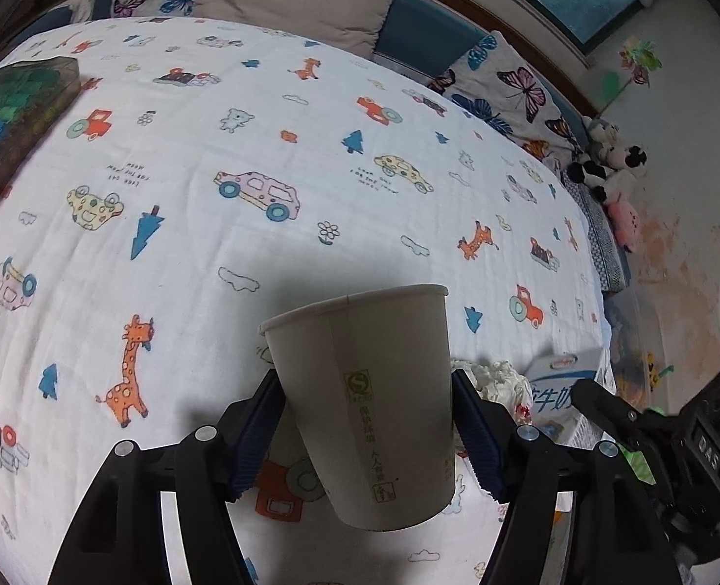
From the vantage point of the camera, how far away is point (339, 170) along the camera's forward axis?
0.19 metres

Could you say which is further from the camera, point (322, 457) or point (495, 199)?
point (495, 199)

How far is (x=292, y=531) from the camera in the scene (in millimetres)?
105

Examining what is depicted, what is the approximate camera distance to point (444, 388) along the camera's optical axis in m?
0.10

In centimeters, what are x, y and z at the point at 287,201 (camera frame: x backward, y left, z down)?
(-16.6, 4.2, -5.3)

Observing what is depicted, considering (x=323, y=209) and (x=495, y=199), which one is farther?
(x=495, y=199)

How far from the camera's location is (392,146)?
226 millimetres

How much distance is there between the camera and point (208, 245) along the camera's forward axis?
0.455 feet

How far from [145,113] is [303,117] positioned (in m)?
0.12

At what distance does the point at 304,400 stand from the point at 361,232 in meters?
0.12

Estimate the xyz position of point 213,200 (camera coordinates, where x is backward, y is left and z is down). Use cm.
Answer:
(-14.8, 8.1, -5.1)

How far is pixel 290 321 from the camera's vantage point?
0.09 metres

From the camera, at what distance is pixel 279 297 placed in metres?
0.14

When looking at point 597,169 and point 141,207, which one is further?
point 597,169

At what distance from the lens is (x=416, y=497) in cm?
8.6

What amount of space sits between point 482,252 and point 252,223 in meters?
0.17

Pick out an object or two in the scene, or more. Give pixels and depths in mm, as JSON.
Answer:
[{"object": "crumpled white tissue", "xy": [500, 381], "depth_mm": 145}, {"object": "plain beige paper cup", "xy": [365, 405], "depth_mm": 84}]

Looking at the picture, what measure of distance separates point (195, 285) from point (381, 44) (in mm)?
1015
